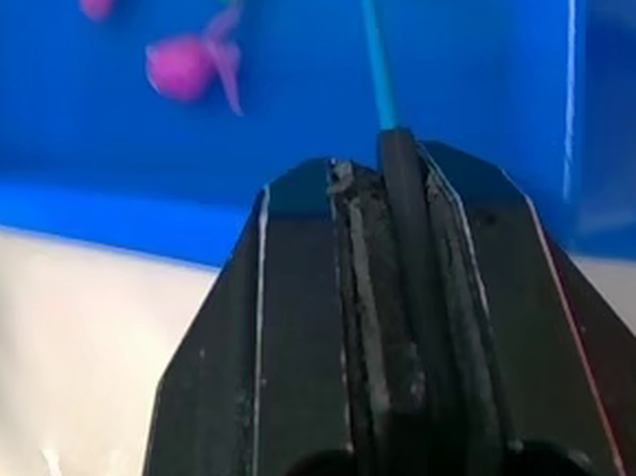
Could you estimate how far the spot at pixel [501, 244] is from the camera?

7.0 centimeters

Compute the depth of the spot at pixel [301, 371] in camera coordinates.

6.2 centimeters

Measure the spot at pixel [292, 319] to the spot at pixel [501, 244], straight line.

1.8 centimeters

